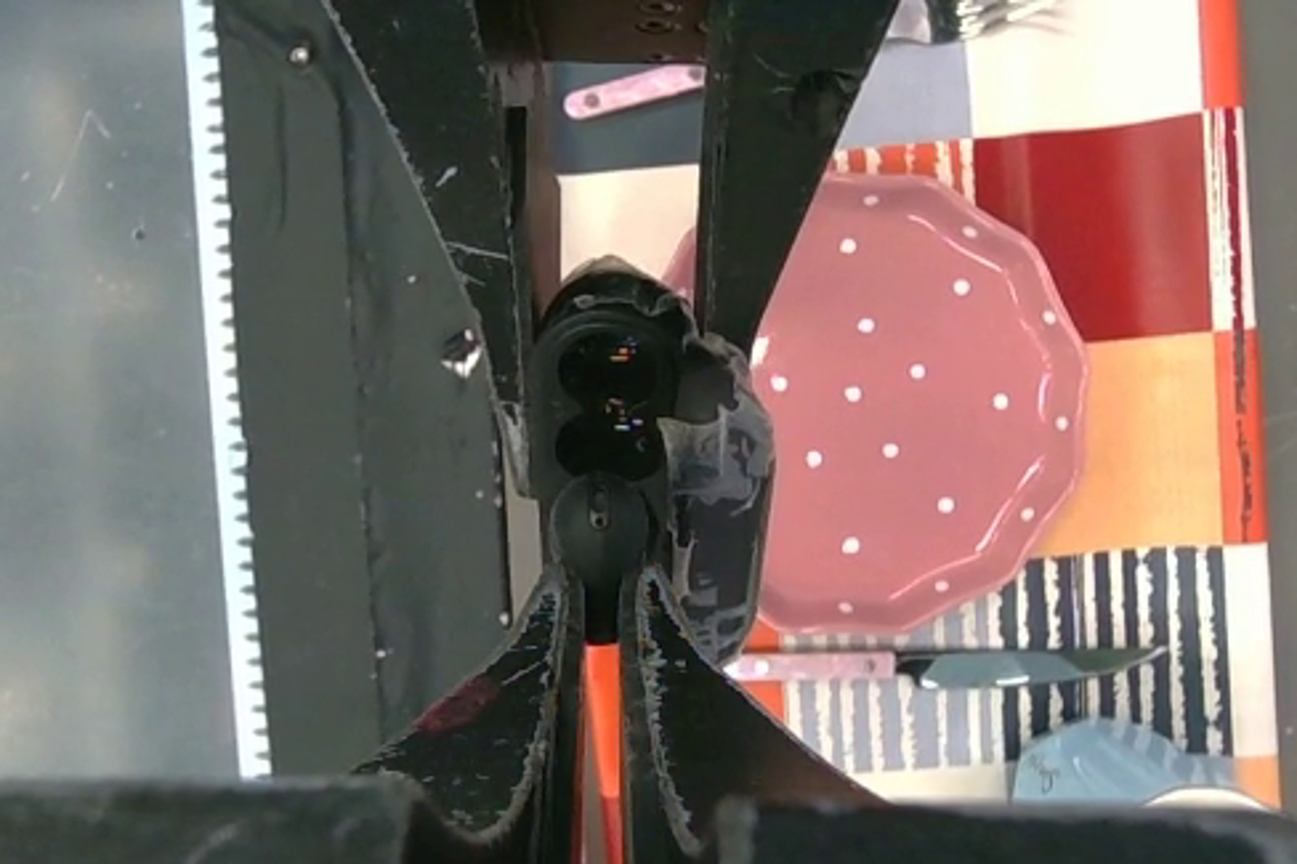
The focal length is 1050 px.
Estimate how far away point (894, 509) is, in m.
0.452
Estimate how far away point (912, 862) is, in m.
0.033
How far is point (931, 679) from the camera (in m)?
0.462
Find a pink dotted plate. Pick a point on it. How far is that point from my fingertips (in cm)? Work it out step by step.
Where the fingertips would meet: at (608, 586), depth ≈ 14.9 cm
Pink dotted plate: at (915, 349), depth ≈ 44.7 cm
Forward = object depth - fingertip depth = 44.7 - 14.9 = 29.8 cm
Right of the fingertips ≈ 12.4 cm
Down from the fingertips ≈ -6.1 cm
Distance = sqrt(forward^2 + right^2 + down^2) = sqrt(29.8^2 + 12.4^2 + (-6.1)^2) = 32.8 cm
